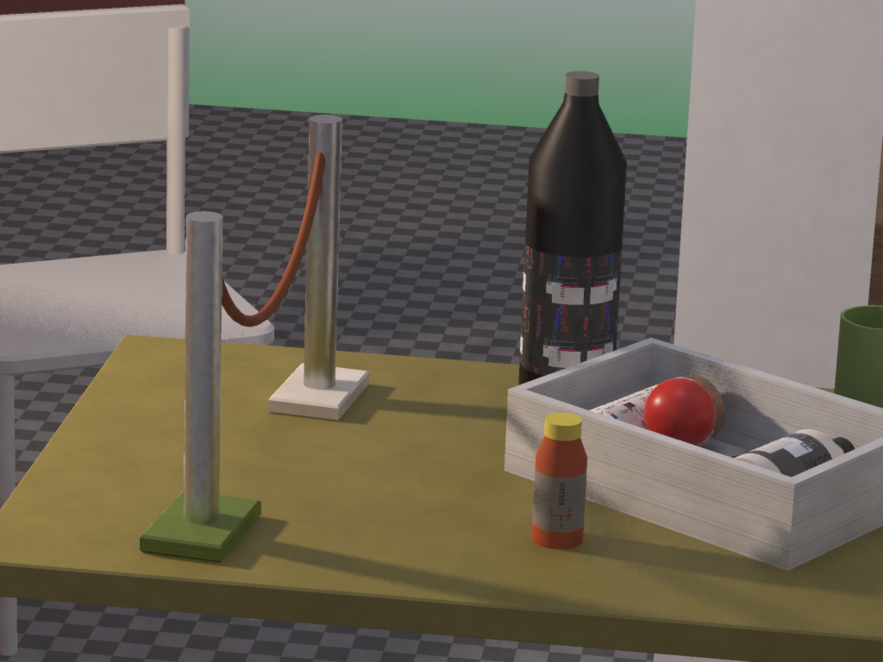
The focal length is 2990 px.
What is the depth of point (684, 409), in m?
2.512
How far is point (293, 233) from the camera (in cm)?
635.3
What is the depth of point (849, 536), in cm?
247.0
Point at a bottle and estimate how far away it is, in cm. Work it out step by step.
Pixel: (573, 236)
Opposite edges: (568, 366), (582, 71)
Size in pixels = √((582 − 568)² + (366 − 71)²) = 295 px
Physical size ≈ 26.6 cm
Depth = focal length × physical size / size in pixels = 2990 × 26.6 / 295 = 269.6 cm
